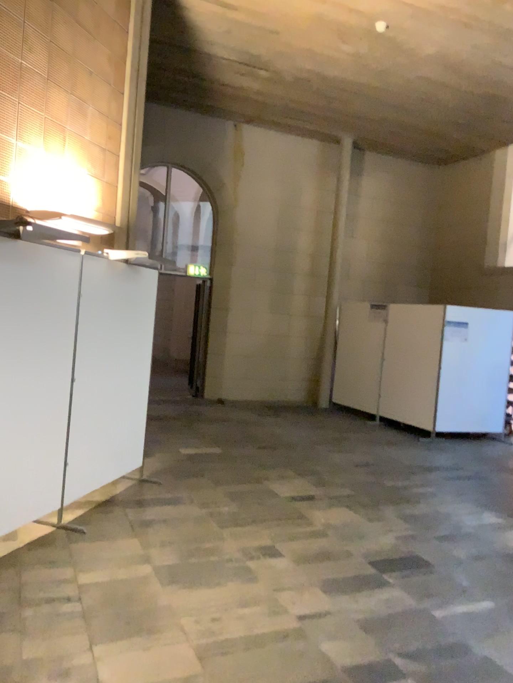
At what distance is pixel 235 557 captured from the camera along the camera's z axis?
12.3ft

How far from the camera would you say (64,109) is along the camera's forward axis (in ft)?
13.0

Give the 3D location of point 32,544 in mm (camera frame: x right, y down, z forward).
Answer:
(-1442, 1359, 3646)

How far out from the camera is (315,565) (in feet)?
12.2

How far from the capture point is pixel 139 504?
4.59 meters

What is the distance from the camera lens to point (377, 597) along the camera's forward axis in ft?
11.0

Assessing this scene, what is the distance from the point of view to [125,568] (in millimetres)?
3469

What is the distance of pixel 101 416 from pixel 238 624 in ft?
6.58

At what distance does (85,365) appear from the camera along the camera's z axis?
4086 mm

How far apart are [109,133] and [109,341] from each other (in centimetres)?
169

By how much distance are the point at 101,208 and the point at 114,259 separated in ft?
1.66

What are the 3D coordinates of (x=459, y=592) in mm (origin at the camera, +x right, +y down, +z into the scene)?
(1275, 1616, 3531)

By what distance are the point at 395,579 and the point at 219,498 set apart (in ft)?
5.69

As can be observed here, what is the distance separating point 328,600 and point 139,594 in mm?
1085

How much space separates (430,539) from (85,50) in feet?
14.7

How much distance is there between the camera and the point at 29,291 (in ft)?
11.3

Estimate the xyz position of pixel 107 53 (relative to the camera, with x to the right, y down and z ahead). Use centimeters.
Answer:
(-117, -221, 445)

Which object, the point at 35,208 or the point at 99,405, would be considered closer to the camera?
the point at 35,208

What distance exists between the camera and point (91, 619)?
113 inches
